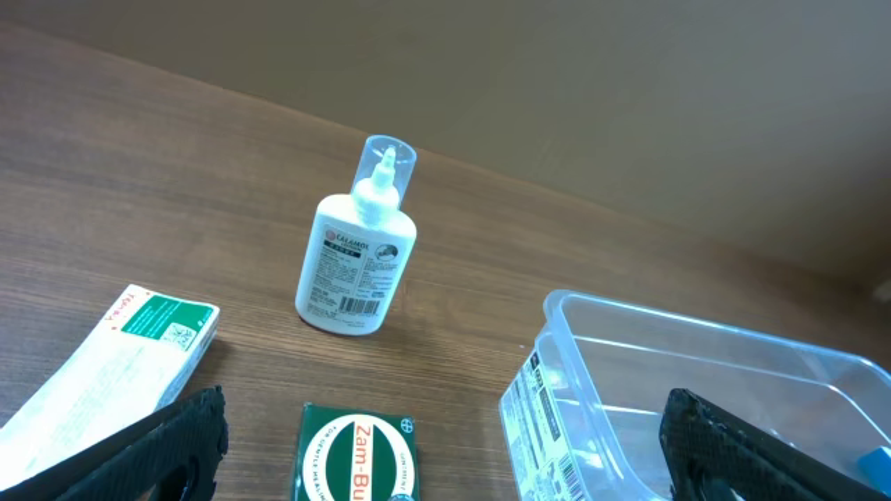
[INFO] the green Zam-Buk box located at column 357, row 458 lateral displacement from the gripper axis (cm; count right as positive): -4.4
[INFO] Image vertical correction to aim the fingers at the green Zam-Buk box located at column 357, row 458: down
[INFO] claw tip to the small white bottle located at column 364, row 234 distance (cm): 18.0
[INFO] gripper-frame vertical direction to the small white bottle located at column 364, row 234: down
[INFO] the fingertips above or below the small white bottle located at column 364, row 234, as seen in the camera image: below
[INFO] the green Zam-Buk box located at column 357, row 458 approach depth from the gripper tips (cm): 8.4
